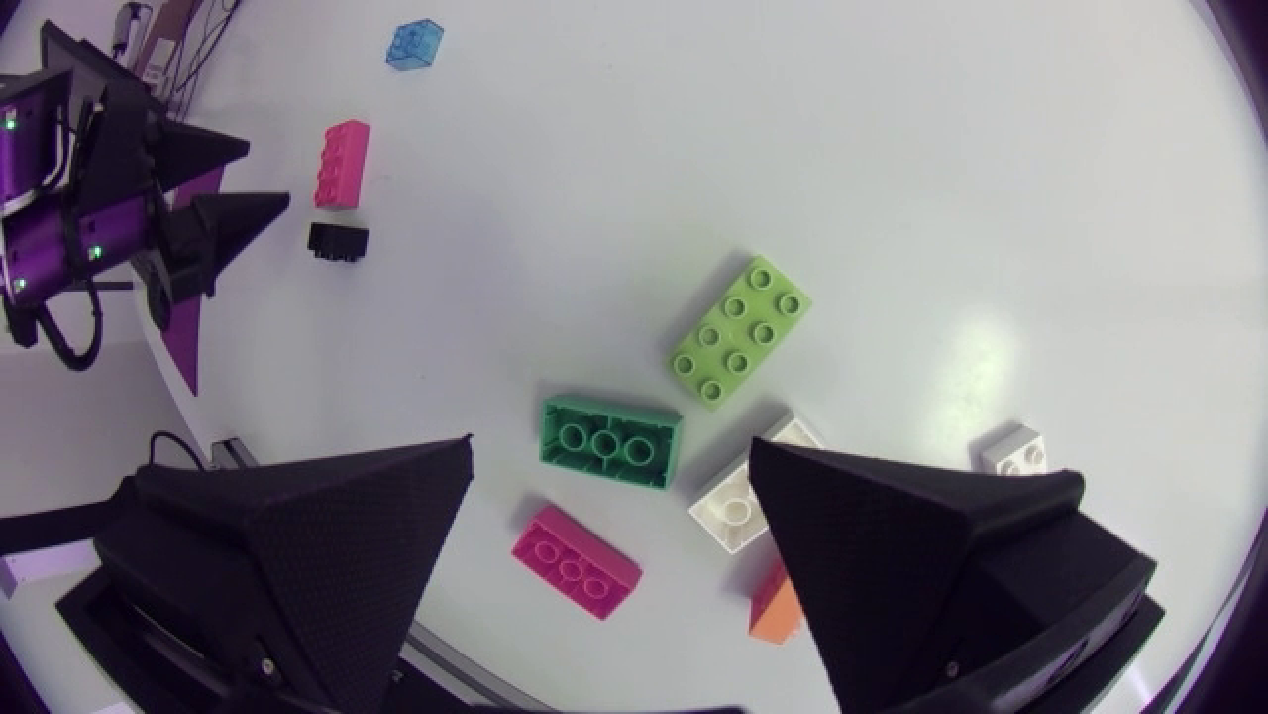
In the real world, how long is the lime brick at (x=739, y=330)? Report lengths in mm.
61
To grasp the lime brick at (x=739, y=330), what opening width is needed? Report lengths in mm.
30
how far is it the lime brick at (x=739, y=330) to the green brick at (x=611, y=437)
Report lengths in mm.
78
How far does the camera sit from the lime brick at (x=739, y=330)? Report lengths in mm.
181
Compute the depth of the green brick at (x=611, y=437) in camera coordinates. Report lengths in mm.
208
